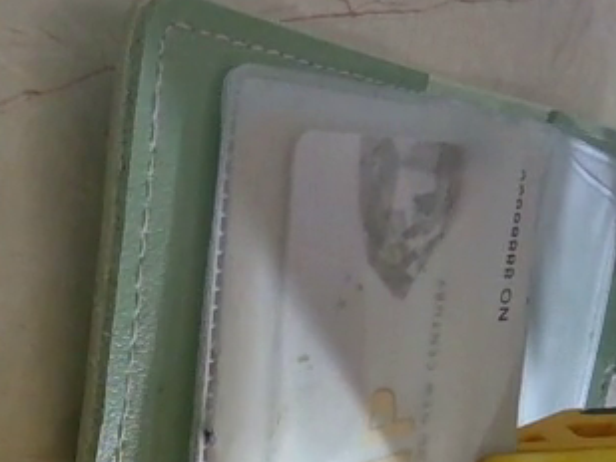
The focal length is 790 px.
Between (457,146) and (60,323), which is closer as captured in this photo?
(60,323)

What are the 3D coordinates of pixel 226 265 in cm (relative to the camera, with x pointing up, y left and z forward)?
(-0.4, 0.9, 8.9)

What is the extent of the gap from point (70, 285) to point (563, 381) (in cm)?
12.6

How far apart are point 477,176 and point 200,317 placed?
0.055 meters

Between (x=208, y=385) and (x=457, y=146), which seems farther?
(x=457, y=146)

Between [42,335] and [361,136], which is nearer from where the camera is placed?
[42,335]

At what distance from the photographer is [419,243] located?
11.5 cm

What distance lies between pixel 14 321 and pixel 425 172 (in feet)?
0.201

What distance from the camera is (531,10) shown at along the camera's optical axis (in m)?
0.161

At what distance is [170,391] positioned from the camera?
0.285ft

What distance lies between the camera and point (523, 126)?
0.136 meters

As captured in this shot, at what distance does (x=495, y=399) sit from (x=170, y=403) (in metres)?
0.069

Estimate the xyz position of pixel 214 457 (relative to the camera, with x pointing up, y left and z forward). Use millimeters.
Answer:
(-27, 11, 91)

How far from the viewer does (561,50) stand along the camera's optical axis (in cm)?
17.3

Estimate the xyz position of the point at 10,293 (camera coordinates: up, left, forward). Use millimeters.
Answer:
(-6, 30, 78)

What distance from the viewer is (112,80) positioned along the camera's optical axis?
8.6 centimetres

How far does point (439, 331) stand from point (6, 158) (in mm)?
70

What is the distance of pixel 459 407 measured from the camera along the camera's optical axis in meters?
0.128

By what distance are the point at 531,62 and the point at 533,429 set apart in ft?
0.241

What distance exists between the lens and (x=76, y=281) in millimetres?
84

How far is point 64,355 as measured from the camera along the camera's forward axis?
0.276 feet
